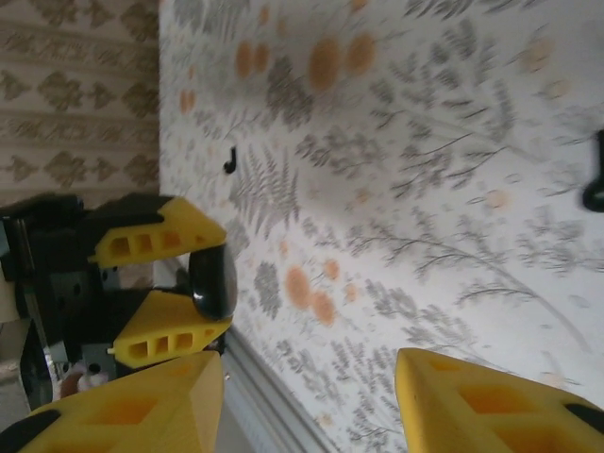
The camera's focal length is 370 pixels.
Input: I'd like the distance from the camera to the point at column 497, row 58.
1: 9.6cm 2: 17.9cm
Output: 2: 17.9cm
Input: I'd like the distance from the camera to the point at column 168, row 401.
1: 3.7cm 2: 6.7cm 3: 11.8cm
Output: 2: 6.7cm
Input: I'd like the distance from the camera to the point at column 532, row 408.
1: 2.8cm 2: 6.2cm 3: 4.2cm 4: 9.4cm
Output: 2: 6.2cm
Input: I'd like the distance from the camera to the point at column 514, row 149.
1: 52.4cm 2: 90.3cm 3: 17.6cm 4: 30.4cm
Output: 3: 17.6cm
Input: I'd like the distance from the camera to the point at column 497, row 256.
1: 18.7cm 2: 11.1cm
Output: 1: 18.7cm
